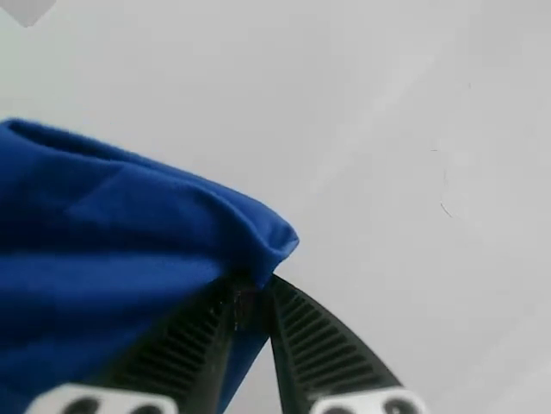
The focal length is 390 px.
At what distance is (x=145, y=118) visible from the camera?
17.62 inches

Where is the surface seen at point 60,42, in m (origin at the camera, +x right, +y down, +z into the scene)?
(-0.265, -0.195, 0.460)

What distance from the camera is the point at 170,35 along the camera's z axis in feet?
1.466

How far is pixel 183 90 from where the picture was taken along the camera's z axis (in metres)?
0.445

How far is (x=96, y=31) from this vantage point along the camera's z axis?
0.459 metres

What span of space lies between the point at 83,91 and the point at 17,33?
10.3 centimetres

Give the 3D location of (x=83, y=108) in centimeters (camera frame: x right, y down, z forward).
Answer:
(-23.6, -11.7, 45.8)

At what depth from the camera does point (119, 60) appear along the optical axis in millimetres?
455

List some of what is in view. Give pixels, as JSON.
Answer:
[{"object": "blue shirt", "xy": [113, 242]}]

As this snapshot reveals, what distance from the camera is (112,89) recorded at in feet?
1.491

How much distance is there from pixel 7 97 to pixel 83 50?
10.7 centimetres

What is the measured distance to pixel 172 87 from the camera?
44.6cm

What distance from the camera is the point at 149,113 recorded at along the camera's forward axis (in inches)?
17.62
